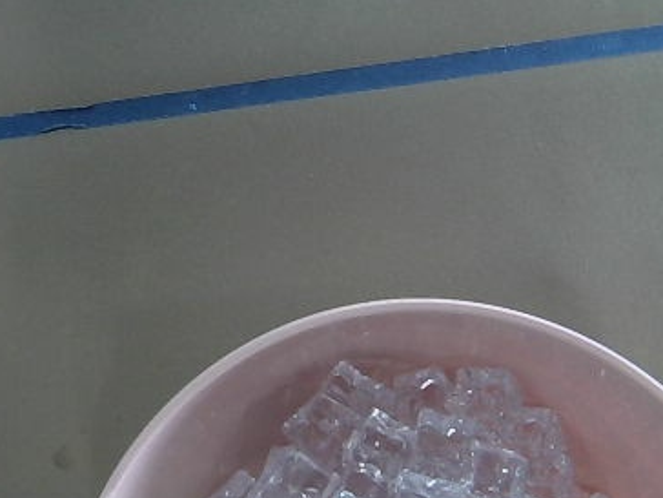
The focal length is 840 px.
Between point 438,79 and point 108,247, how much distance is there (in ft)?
0.496

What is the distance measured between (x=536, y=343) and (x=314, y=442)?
0.289 ft

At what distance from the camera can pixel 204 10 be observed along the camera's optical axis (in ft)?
1.147

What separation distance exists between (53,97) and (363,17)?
133mm

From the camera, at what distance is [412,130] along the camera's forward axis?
1.133ft

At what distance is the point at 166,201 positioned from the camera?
0.343m

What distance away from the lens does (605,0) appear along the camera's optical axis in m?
0.350

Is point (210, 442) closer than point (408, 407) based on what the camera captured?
Yes

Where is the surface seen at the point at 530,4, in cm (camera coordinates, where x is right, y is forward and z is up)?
(8.1, 35.0, 9.9)

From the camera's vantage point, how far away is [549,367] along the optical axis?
0.265 metres

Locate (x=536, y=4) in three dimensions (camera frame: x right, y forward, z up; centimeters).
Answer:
(8.3, 35.0, 9.9)

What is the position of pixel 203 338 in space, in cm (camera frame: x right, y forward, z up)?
(-5.2, 33.8, -3.6)

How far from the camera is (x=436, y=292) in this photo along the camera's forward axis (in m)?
0.339

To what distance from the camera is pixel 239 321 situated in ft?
1.110

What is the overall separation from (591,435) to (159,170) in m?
0.192

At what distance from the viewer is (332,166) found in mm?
344

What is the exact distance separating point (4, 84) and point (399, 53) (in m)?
0.166

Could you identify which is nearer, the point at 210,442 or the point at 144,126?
the point at 210,442

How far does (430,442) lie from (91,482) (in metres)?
0.140

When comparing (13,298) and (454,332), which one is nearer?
(454,332)

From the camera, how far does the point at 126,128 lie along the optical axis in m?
0.345

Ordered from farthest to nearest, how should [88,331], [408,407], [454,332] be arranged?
[88,331]
[408,407]
[454,332]

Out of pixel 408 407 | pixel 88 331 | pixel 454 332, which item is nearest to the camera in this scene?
pixel 454 332
